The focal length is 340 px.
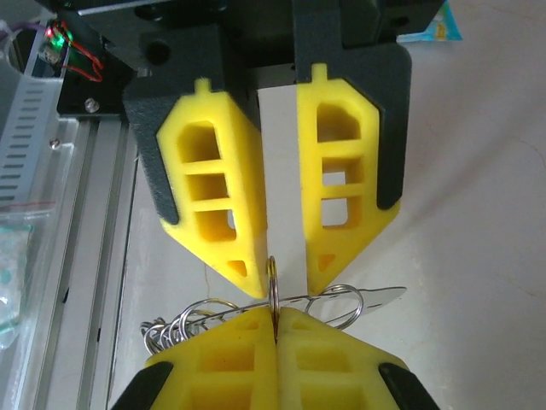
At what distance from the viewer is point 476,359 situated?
0.265m

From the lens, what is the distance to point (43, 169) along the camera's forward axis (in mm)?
309

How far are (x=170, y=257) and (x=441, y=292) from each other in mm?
233

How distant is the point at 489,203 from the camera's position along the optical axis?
32.1cm

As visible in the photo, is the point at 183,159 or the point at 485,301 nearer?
the point at 183,159

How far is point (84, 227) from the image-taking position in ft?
0.952

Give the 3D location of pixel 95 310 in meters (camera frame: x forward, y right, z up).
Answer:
(0.264, -0.140, -0.084)

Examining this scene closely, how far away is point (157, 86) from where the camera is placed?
82 millimetres

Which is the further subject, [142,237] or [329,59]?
[142,237]

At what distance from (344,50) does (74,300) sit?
0.281 metres

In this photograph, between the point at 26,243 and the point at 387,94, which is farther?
the point at 26,243

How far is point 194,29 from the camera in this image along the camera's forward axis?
0.082 m

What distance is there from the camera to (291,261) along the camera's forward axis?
0.945 feet

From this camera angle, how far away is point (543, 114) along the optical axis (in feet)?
1.211

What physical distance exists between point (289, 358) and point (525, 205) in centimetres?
35.6

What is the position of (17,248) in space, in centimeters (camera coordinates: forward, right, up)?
(26.9, -20.6, -3.5)

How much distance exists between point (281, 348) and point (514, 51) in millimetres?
499
